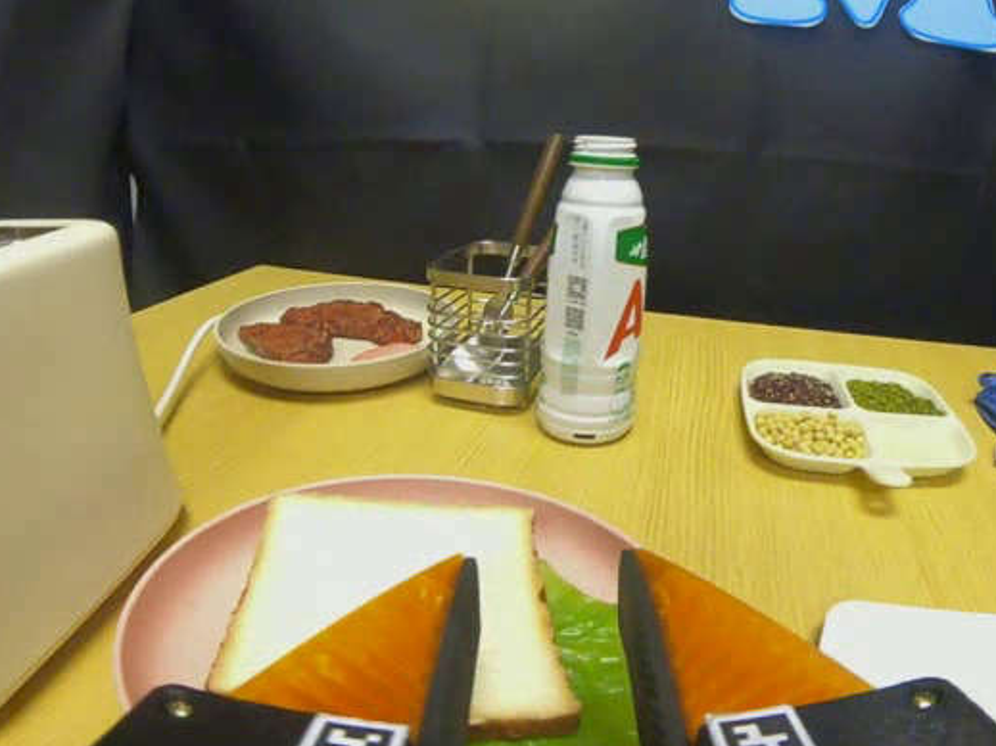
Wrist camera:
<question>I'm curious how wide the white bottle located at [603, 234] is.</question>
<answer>0.055 m</answer>
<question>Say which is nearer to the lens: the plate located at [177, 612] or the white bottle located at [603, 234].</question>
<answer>the plate</answer>
